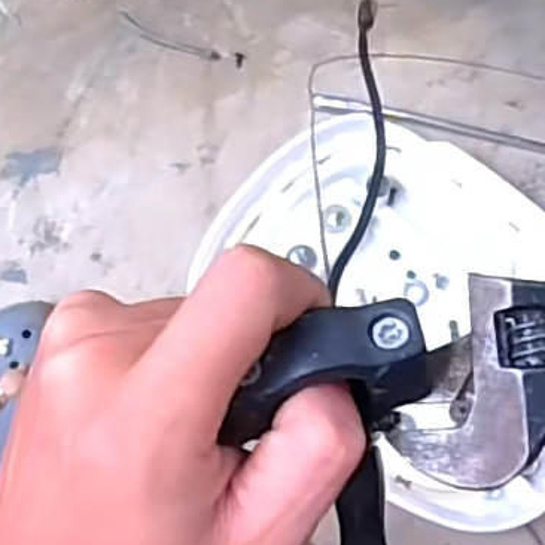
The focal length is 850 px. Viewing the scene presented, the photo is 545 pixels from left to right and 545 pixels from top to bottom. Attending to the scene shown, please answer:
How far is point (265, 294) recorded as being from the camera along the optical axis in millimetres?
185

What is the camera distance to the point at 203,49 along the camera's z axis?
2.694ft

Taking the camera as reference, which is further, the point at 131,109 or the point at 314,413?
the point at 131,109

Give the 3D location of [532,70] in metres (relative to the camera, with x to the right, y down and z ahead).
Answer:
(0.243, -0.189, 0.779)

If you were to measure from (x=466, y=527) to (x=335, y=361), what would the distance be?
496 mm

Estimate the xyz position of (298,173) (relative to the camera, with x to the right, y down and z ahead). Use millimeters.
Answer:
(24, -86, 753)

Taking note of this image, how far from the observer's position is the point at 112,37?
0.835 meters

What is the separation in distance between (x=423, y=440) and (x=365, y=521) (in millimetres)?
35

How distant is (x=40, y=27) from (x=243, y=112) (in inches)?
8.17

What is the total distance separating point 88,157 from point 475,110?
354 mm

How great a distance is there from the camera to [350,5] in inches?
32.34

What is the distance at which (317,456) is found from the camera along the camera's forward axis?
0.627 feet

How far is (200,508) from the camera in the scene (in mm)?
193

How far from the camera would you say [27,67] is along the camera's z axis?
32.72 inches

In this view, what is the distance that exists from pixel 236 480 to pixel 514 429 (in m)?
0.072

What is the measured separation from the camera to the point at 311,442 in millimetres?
191

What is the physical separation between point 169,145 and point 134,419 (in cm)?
63.5

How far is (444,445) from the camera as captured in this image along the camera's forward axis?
0.220 m

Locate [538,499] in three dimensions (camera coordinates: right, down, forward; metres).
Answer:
(0.205, 0.176, 0.635)

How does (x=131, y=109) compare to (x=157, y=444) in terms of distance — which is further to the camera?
(x=131, y=109)
